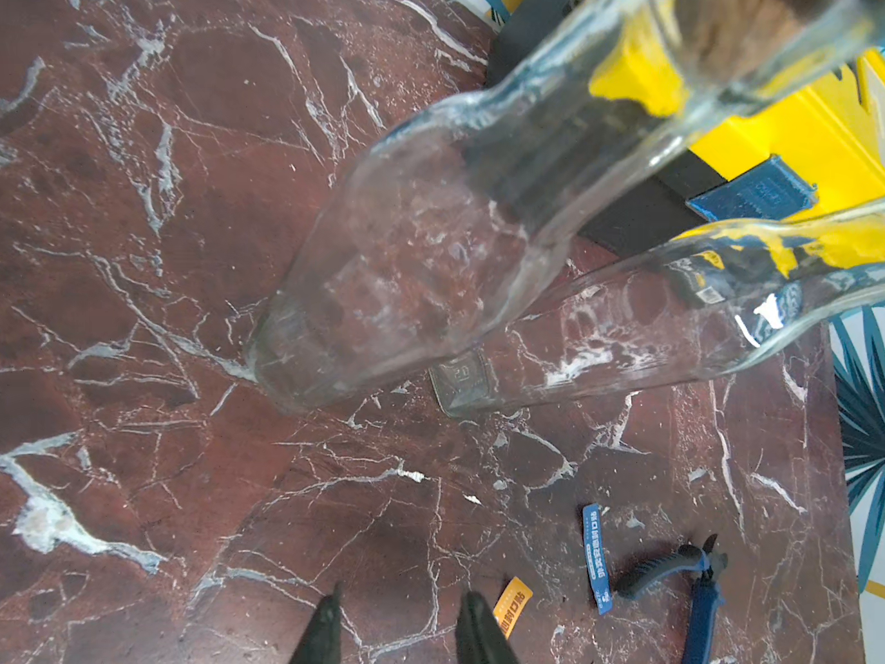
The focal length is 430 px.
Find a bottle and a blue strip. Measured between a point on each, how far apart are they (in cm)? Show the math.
Bottle: at (704, 304), depth ≈ 15.6 cm
Blue strip: at (592, 532), depth ≈ 36.6 cm
Gap in the image plane ≈ 16.1 cm
Depth gap = 36.6 - 15.6 = 21.0 cm
Distance = √(gap in the image plane² + depth gap²) = √(16.1² + 21.0²) = 26.5 cm
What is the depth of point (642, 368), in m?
0.184
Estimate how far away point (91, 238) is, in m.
0.233
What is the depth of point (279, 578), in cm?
24.9
